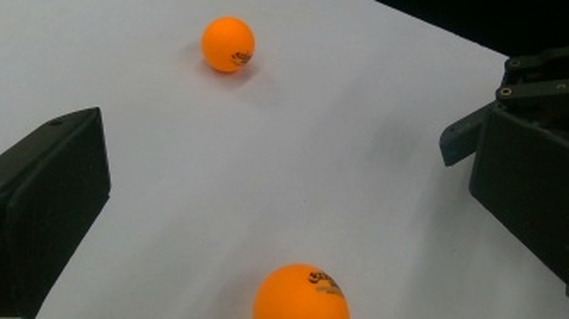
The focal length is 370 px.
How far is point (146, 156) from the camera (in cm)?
22.0
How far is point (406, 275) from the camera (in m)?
0.196
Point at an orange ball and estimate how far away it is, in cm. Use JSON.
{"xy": [298, 292], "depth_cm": 14.4}
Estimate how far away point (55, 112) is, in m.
0.233
